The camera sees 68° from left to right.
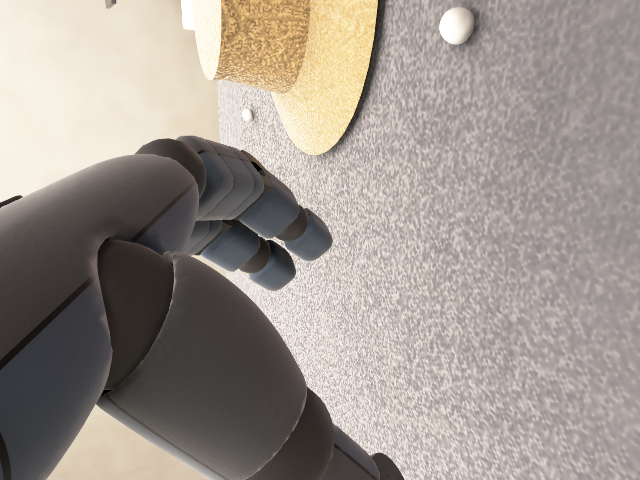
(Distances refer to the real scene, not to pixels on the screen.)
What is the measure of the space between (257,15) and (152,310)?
1.420 feet

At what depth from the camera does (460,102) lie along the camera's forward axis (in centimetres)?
33.1

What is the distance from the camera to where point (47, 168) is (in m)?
2.864

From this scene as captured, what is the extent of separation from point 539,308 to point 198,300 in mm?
267

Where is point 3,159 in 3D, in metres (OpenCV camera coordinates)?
(-1.824, -0.464, 2.757)

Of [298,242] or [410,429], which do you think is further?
[410,429]

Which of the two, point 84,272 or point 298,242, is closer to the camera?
point 84,272

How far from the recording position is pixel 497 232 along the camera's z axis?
0.314 m

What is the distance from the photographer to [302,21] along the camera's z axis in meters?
0.450

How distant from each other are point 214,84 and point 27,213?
321.0 cm

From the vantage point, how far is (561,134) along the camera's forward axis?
260 millimetres

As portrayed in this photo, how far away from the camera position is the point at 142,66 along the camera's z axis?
2854mm

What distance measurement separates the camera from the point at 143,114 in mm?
2958

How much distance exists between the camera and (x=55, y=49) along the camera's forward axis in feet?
8.704

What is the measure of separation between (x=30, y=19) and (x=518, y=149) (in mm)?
3033

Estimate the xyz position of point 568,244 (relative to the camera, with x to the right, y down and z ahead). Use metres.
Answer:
(0.138, 0.002, 0.265)

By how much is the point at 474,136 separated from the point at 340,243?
0.816 ft

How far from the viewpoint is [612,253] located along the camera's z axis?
0.793 ft

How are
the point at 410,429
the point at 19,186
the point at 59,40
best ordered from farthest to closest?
the point at 19,186
the point at 59,40
the point at 410,429

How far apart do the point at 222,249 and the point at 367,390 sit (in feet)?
1.343

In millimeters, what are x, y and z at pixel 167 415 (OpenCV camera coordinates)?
(-23, 26, 71)

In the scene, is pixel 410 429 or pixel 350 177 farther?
pixel 350 177

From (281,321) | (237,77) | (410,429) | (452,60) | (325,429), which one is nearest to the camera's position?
(325,429)
